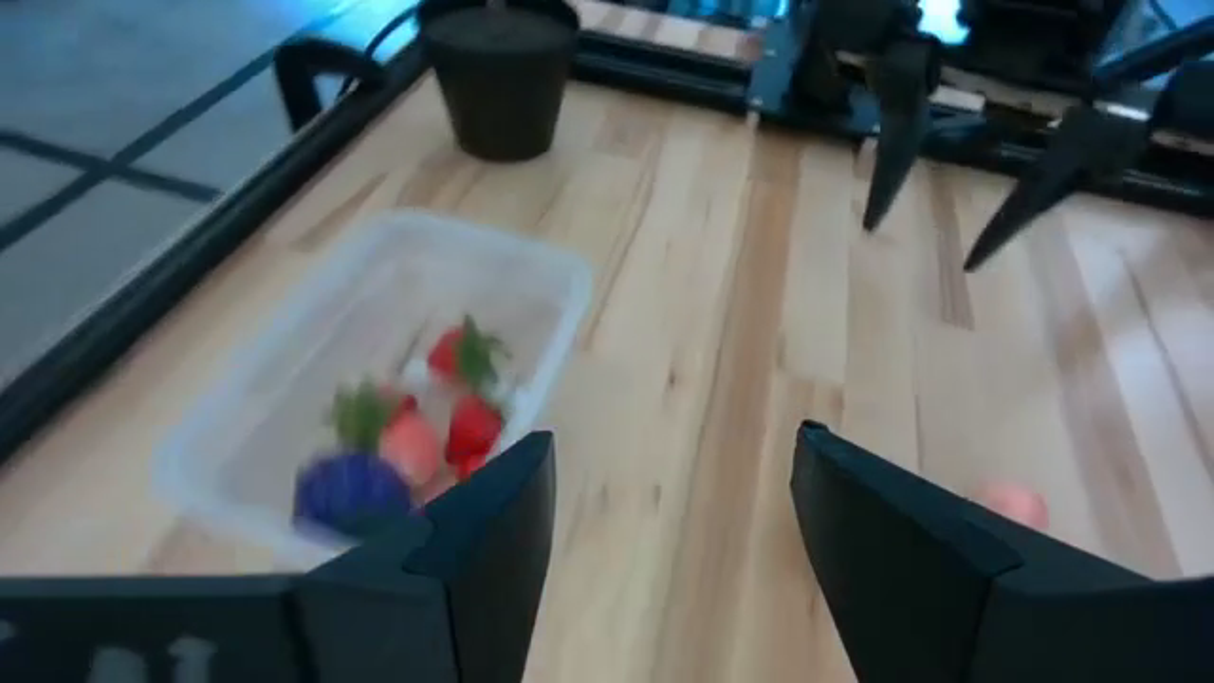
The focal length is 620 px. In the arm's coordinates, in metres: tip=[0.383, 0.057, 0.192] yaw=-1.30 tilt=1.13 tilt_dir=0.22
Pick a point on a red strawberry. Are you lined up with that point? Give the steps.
Red strawberry: at (475, 433)
Spot straight below the gripper: below the picture
Gap right in the picture ≈ -0.062 m
Gap up in the picture ≈ 0.115 m
Picture right, in the arm's axes = (cos(yaw), sin(yaw)) = (cos(-1.30), sin(-1.30)) = (0.267, -0.964)
Picture up, in the arm's axes = (-sin(yaw), cos(yaw)) = (0.964, 0.267)
Move = gap right × picture right + gap up × picture up = -0.062 × (0.267, -0.964) + 0.115 × (0.964, 0.267) = (0.094, 0.090) m
Goal = tip + move = (0.383, 0.057) + (0.094, 0.090) = (0.477, 0.147) m
Length of the move = √(0.094² + 0.090²) = 0.130 m
Lined up (within 0.02 m)? 0.130 ≥ 0.02, so no
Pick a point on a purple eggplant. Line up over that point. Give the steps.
Purple eggplant: at (351, 492)
Spot straight below the gripper: below the picture
Gap right in the picture ≈ -0.105 m
Gap up in the picture ≈ 0.071 m
Picture right, in the arm's axes = (cos(yaw), sin(yaw)) = (cos(-1.30), sin(-1.30)) = (0.267, -0.964)
Picture up, in the arm's axes = (-sin(yaw), cos(yaw)) = (0.964, 0.267)
Move = gap right × picture right + gap up × picture up = -0.105 × (0.267, -0.964) + 0.071 × (0.964, 0.267) = (0.040, 0.120) m
Goal = tip + move = (0.383, 0.057) + (0.040, 0.120) = (0.423, 0.177) m
Length of the move = √(0.040² + 0.120²) = 0.126 m
Already lined up (within 0.02 m)? 0.126 ≥ 0.02, so no
